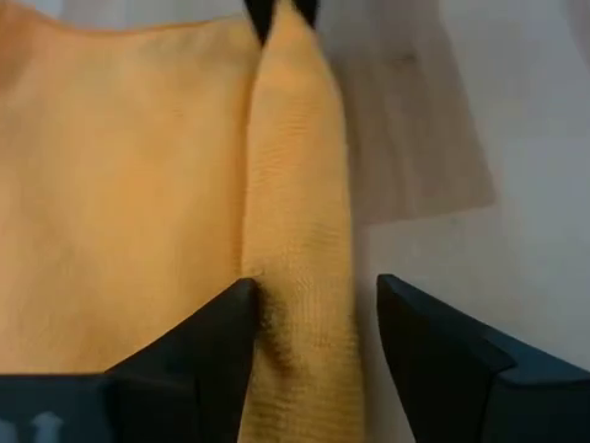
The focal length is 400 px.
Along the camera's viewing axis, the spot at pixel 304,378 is 0.102 metres out.
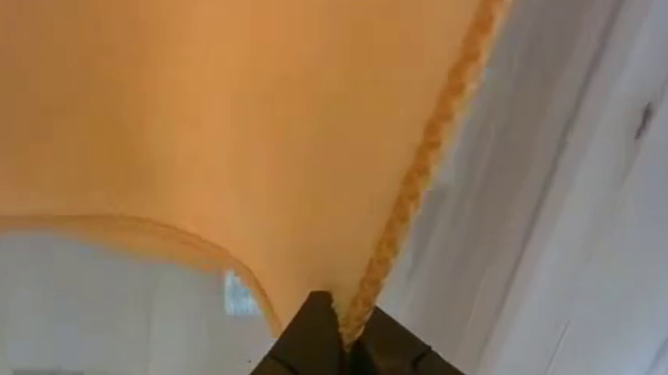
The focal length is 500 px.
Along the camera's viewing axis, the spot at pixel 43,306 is 0.140 metres out.
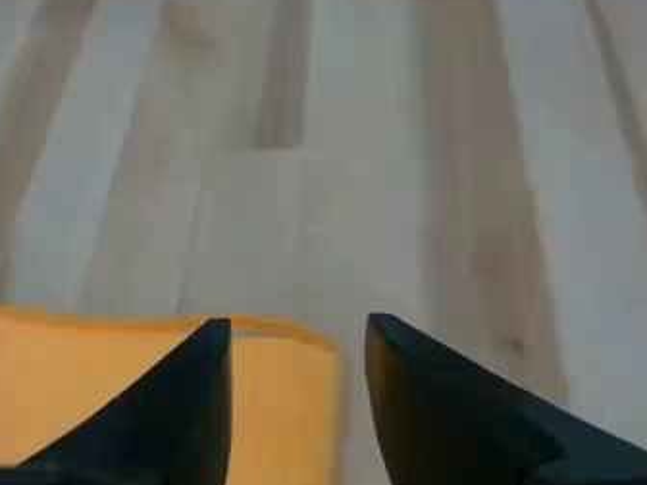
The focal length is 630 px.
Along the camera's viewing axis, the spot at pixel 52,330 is 0.241 metres out.
